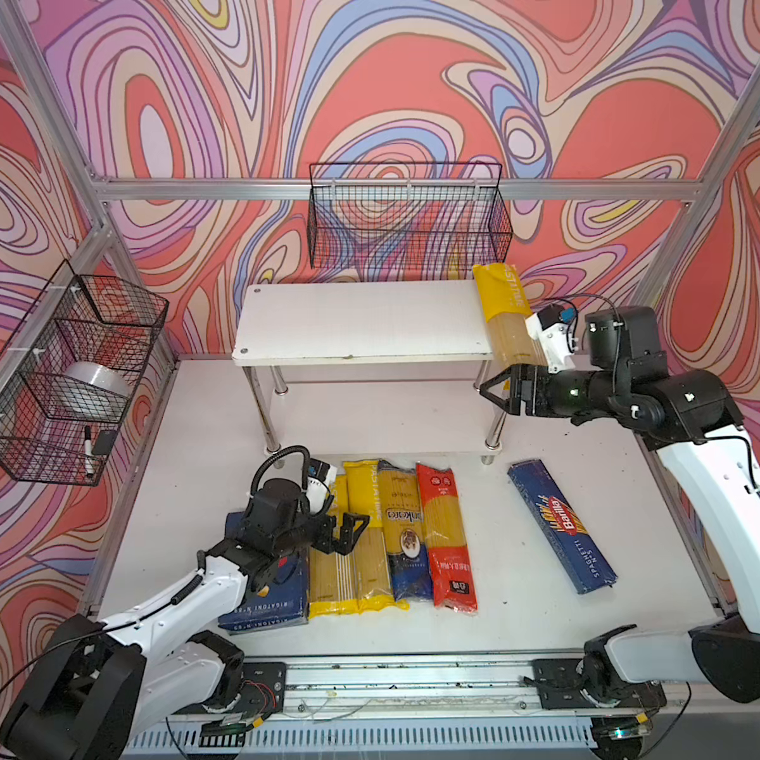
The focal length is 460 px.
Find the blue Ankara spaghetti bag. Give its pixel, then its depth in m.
(406, 517), 0.913 m
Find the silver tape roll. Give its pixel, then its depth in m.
(95, 378), 0.748 m
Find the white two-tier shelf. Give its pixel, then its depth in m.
(425, 322), 0.802 m
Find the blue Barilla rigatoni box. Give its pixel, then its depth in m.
(283, 599), 0.773 m
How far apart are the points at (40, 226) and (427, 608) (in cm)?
93.8
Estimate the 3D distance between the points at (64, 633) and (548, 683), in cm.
69.5
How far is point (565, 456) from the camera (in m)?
1.052
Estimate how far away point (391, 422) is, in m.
1.022
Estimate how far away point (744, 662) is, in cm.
41.8
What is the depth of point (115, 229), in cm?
97.6
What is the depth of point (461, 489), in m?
0.980
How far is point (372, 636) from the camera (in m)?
0.809
